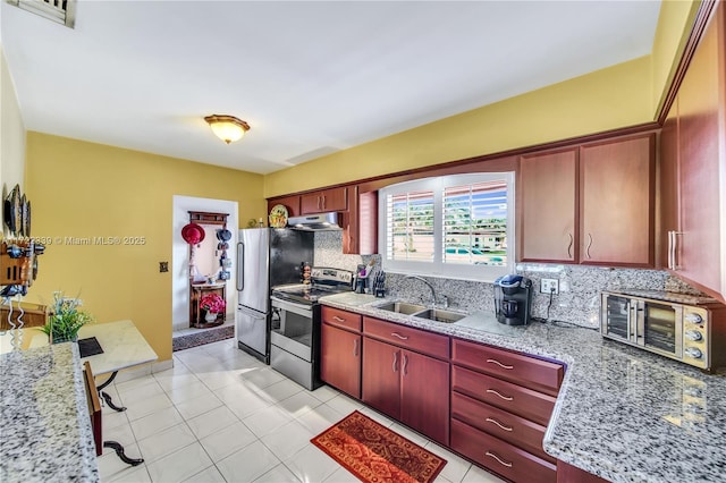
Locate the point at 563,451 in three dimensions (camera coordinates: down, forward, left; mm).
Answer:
(603, 852, -574)

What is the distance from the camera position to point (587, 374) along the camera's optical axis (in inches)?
51.8

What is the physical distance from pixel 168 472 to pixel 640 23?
3.72 metres

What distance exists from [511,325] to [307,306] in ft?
6.08

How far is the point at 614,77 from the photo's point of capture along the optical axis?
1.78 m

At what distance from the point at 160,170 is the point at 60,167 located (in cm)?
84

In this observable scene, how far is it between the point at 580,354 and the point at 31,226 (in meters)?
4.43

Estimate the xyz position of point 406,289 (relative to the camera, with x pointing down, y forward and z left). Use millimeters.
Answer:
(487, 3002, -441)

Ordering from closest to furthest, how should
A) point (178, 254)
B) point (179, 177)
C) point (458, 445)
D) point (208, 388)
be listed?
point (458, 445) → point (208, 388) → point (179, 177) → point (178, 254)

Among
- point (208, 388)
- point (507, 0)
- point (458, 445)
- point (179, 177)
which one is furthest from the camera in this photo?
point (179, 177)

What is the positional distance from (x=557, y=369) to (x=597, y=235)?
2.71ft

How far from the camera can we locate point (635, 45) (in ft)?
5.27

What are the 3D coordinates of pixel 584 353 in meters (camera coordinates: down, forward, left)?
(0.59, 1.57, -1.17)

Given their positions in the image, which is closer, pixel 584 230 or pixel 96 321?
pixel 584 230

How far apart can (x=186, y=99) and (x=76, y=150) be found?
182 centimetres

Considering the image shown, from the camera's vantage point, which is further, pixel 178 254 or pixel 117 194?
pixel 178 254

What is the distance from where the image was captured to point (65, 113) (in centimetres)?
242

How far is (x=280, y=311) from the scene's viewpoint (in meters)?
3.38

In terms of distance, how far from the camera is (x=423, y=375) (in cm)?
220

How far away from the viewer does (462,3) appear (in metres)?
1.33

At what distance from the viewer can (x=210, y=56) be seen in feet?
5.57

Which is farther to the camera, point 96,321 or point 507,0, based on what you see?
point 96,321

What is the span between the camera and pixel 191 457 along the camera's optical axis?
2.08 meters
